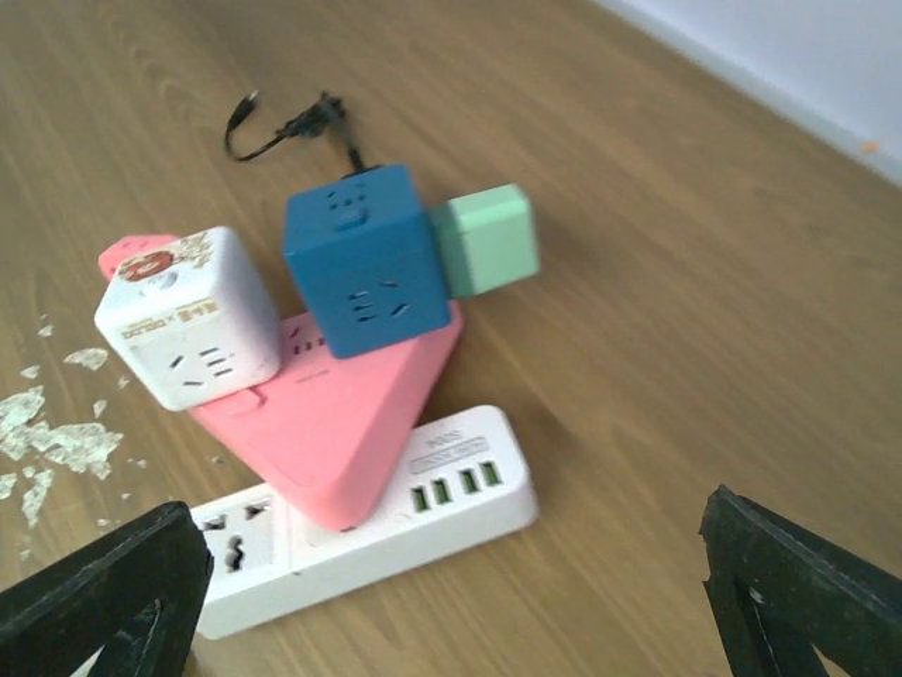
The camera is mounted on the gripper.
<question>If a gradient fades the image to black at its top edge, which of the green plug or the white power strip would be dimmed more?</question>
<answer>the green plug</answer>
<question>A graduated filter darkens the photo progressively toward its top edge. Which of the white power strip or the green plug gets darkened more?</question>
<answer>the green plug</answer>
